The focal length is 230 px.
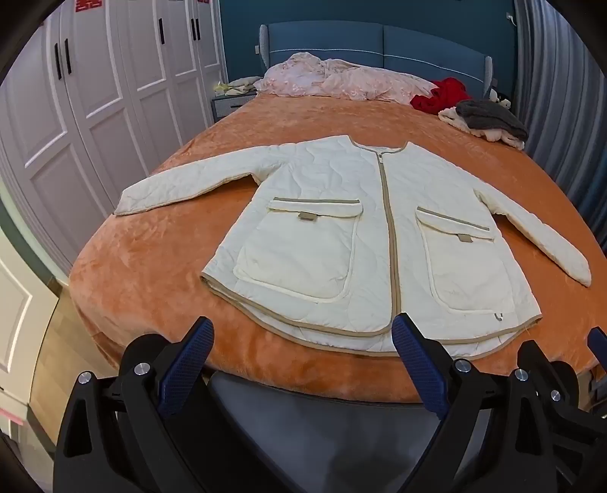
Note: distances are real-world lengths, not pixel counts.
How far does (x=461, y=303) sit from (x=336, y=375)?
18.4 cm

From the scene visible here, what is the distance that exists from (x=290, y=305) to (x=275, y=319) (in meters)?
0.024

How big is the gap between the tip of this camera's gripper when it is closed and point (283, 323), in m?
0.144

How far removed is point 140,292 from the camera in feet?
0.999

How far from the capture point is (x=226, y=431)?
20.4 cm

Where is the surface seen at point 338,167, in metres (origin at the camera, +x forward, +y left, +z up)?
(0.494, -0.076, 0.195)

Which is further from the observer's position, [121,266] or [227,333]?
[121,266]

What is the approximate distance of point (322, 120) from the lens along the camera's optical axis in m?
0.802

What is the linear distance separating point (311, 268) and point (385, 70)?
1619 mm

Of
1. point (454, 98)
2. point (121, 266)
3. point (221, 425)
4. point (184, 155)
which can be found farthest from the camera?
point (454, 98)

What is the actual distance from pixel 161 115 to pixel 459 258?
1.681 m

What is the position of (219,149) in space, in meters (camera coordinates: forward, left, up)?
(0.634, 0.259, 0.323)

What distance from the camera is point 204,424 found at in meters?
0.196

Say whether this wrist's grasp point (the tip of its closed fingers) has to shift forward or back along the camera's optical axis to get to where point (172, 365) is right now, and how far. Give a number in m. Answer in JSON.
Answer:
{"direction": "back", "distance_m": 0.058}

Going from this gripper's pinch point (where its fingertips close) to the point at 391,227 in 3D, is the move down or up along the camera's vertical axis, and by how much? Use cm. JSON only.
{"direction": "up", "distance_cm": 8.1}

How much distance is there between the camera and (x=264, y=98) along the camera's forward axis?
118.5 cm

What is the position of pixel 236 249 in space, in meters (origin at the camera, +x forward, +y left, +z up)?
(0.332, 0.097, 0.009)

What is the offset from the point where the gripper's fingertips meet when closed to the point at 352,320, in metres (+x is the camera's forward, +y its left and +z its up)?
(0.125, -0.054, -0.038)

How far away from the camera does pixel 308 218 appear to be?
1.214 ft

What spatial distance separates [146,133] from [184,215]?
1142mm

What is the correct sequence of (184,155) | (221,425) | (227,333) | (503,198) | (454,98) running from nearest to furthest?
1. (221,425)
2. (227,333)
3. (503,198)
4. (184,155)
5. (454,98)

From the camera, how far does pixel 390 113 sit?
92.7cm

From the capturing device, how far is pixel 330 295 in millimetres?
279

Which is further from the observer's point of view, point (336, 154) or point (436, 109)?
point (436, 109)

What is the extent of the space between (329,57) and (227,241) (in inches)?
70.84

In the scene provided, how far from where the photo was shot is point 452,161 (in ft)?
1.888

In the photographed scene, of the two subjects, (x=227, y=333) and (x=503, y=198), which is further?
(x=503, y=198)
